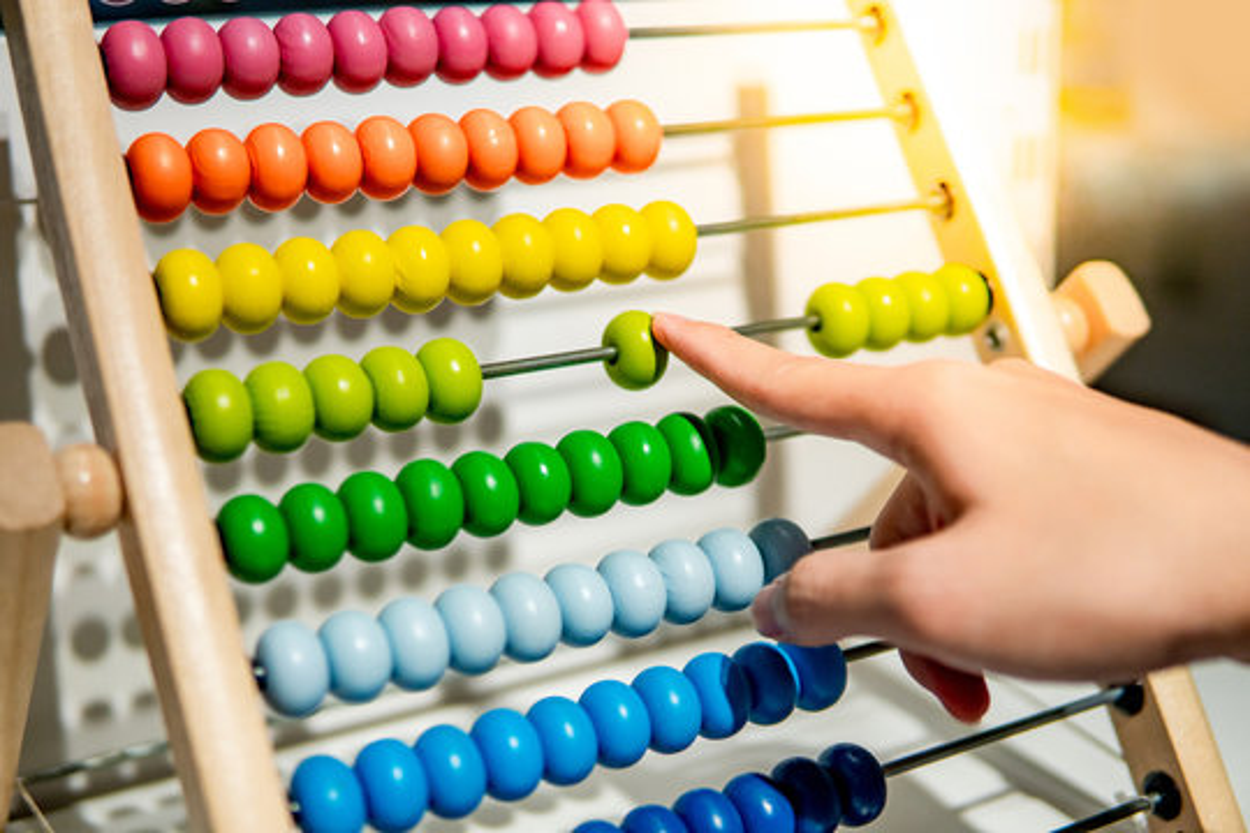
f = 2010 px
- What's the z-distance of the blue bead at pixel (292,669) from the camera? Tell me briefly.
- Roughly 38.5 cm from the viewpoint.
- Depth reading at the pink bead at pixel (133,63)? Tell me briefly.
- Looks like 41.1 cm.
- How far is the spot at (943,621) from where the picture was taken? Tell me briefly.
- Roughly 34.3 cm from the viewpoint.
- What depth would a depth sensor at the camera report for the orange bead at pixel (276,167)? Answer in a sentence.
- I'd estimate 42.4 cm.
- Next: depth of the spot at (434,42) minus depth of the spot at (1091,431). Tell me briefly.
- Close to 9.3 cm.
- What depth would a depth sensor at the camera report for the green bead at pixel (218,415)? Tell me briefly.
- About 39.6 cm.
- Report the depth value at the yellow bead at pixel (188,295). Tell me briefly.
- Depth: 40.4 cm.
